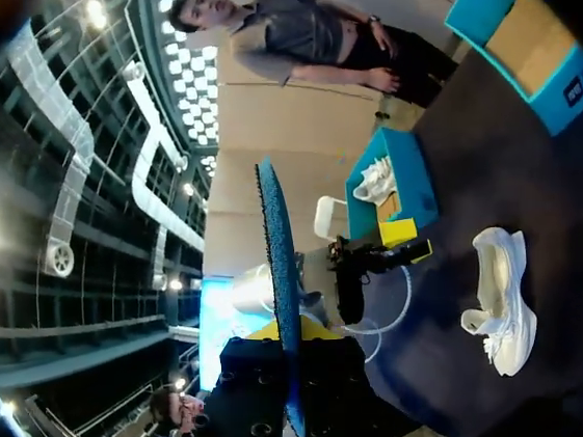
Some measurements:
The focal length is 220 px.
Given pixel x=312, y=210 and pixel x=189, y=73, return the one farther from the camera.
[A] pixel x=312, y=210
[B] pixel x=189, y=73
B
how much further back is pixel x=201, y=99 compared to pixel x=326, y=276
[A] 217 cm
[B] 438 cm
B
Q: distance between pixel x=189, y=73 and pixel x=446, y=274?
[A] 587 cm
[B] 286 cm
A
